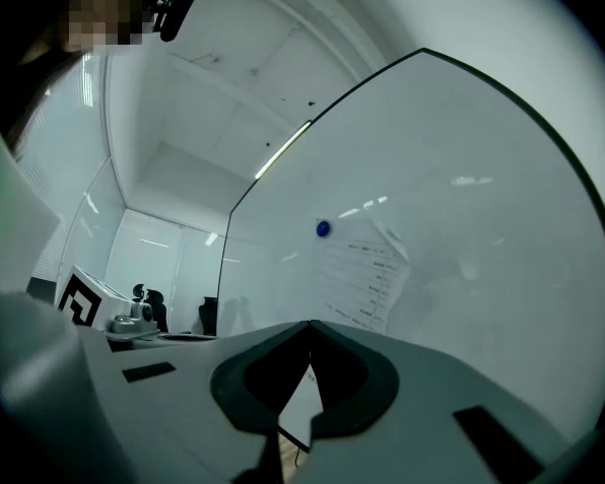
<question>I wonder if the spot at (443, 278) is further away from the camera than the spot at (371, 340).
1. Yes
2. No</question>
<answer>1</answer>
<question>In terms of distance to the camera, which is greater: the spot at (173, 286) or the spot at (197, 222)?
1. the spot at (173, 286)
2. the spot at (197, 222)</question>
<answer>2</answer>
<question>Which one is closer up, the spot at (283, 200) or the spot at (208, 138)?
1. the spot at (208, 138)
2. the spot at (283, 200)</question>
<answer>2</answer>
